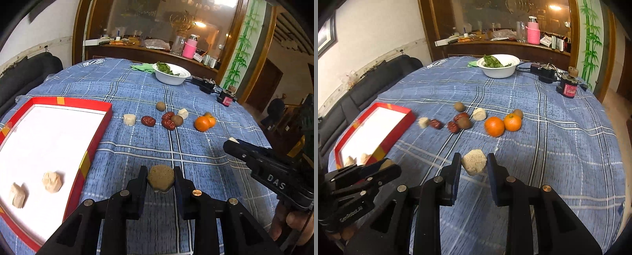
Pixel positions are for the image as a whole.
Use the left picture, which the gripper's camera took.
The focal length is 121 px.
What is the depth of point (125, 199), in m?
0.07
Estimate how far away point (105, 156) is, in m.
0.16
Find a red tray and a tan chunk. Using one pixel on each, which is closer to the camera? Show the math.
Red tray: at (73, 102), depth ≈ 20.1 cm
Tan chunk: at (161, 180), depth ≈ 10.5 cm
Depths: 10.5 < 20.1
Closer to the camera: tan chunk
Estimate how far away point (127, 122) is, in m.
0.21
